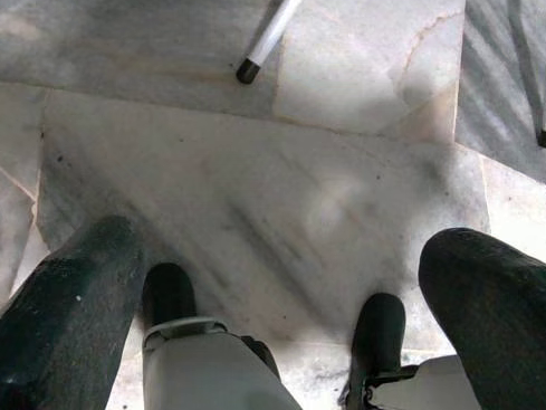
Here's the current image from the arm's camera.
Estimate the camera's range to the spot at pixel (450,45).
0.757 metres.
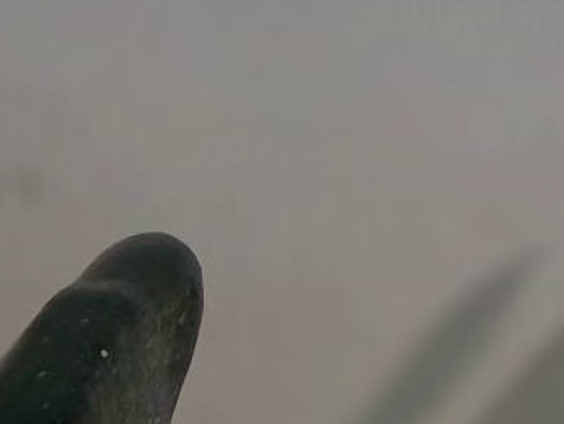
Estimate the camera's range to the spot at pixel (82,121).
0.239 metres.
